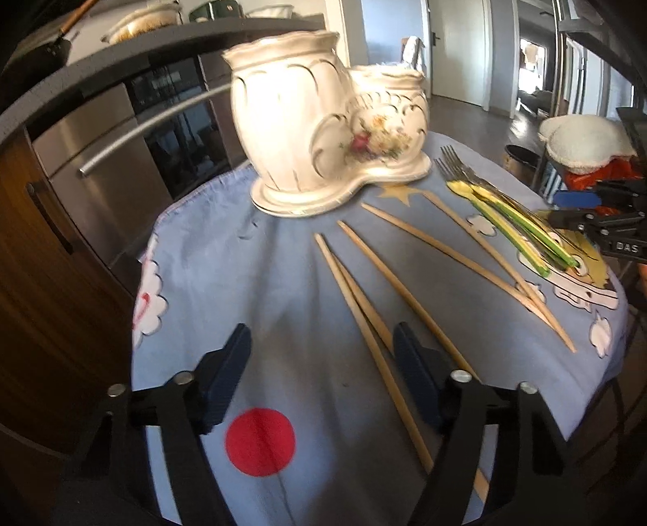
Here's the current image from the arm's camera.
**What's the distance to the spot at pixel <392, 123> from the camera position?
[1] 17.1cm
[2] 10.9cm**
[1]

**For the log: distance between the spot at pixel <392, 123> and the spot at pixel <465, 97>?
[1] 374.4cm
[2] 181.3cm**
[1]

**camera to the spot at pixel <246, 251> distance pls
[1] 8.9cm
[2] 39.7cm
[3] 18.8cm**
[3]

**From where this photo was taken, how far away is the spot at pixel <331, 319>?
[1] 14.6cm
[2] 4.7cm
[3] 8.3cm
[4] 25.7cm**
[1]

**What's the distance to the spot at pixel <160, 220> from the camera position?
[1] 77.4cm
[2] 43.4cm
[3] 13.7cm
[4] 24.3cm**
[4]

**What is the depth value of the spot at pixel <319, 323>?
[1] 14.5cm
[2] 10.2cm**
[1]

**Determine whether the spot at pixel <257, 372> is located at a distance greater than 30cm from the camera.
[1] No
[2] Yes**
[1]

